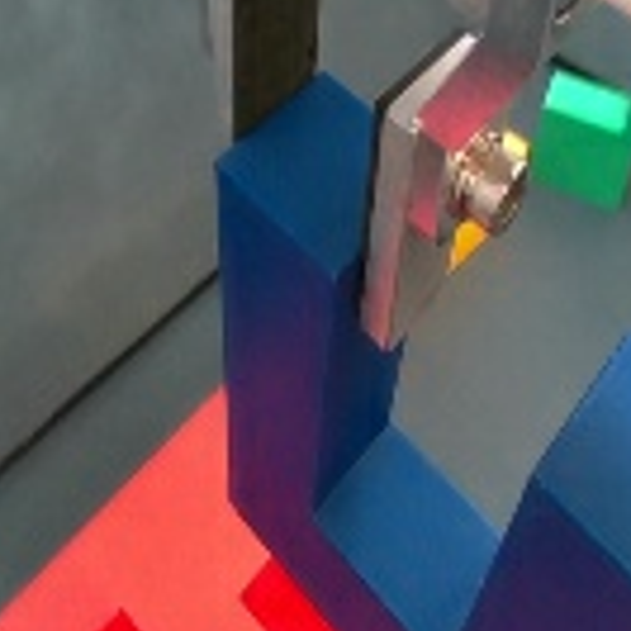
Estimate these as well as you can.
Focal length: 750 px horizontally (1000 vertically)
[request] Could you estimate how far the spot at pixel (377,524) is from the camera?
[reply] approx. 7.5 inches
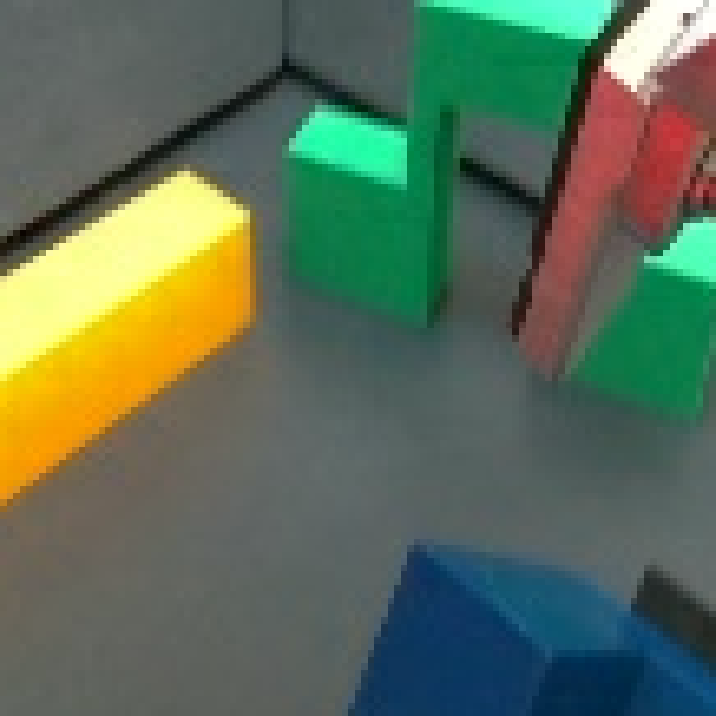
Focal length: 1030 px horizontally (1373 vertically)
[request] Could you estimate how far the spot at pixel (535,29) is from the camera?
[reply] approx. 13.0 inches
